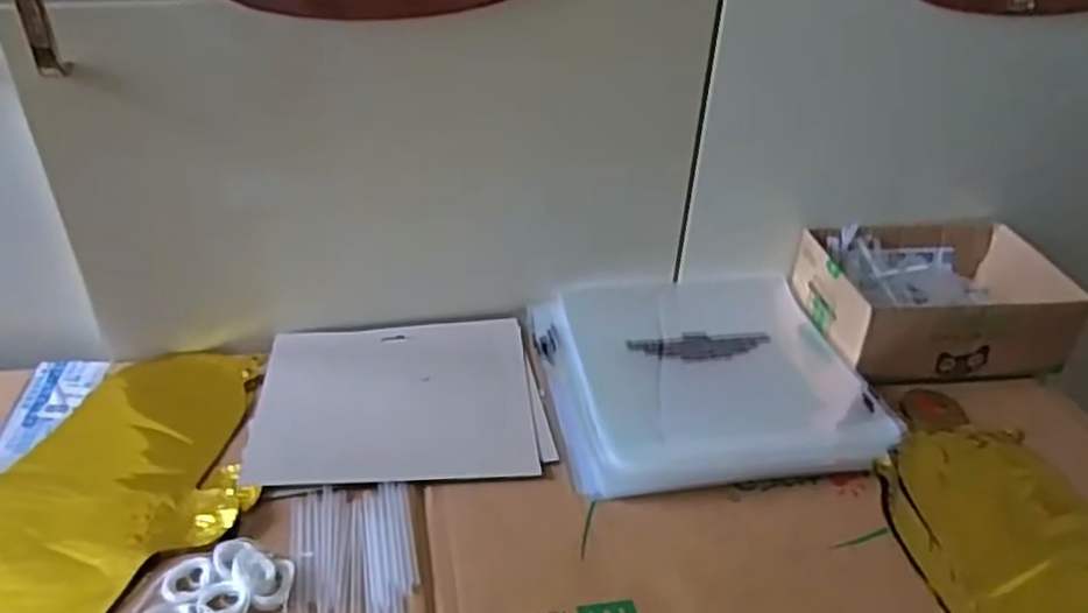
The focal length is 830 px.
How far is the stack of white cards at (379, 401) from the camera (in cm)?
59.8
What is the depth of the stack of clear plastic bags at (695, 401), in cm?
62.6
